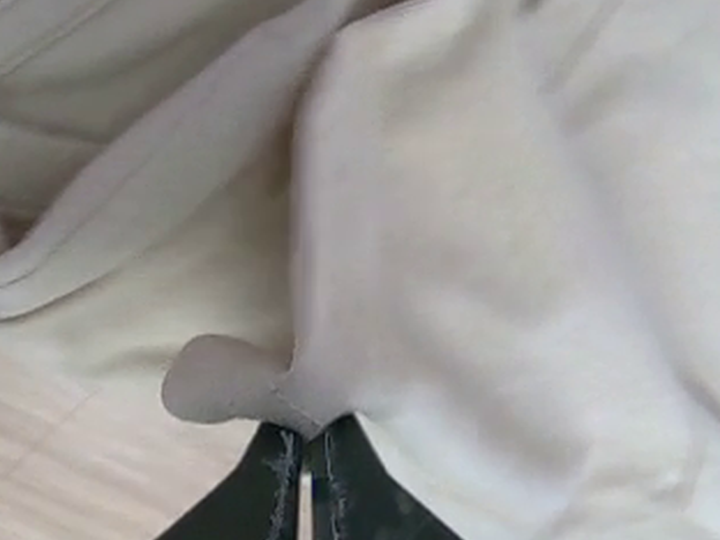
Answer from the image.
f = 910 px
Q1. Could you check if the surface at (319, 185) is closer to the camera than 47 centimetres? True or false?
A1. True

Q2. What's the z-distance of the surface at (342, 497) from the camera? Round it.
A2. 10 centimetres

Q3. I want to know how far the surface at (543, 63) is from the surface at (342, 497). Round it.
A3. 14 centimetres

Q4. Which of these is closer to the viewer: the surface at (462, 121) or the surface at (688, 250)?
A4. The surface at (462, 121)

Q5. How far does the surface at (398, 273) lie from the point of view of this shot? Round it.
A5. 21 centimetres

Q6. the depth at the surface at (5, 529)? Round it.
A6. 23 centimetres

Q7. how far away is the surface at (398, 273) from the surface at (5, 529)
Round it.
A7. 12 centimetres

